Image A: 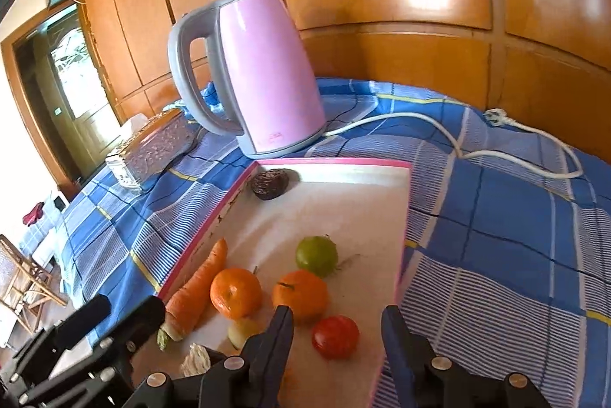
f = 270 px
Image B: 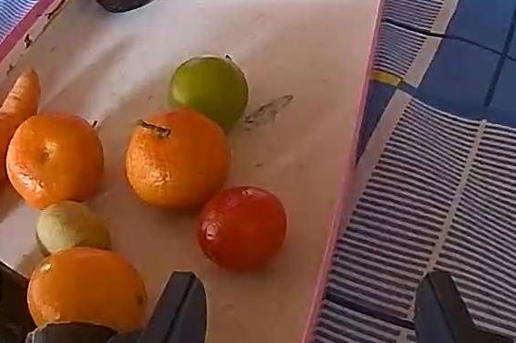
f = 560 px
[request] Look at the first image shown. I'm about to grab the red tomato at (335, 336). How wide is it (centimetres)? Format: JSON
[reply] {"answer_cm": 3.1}
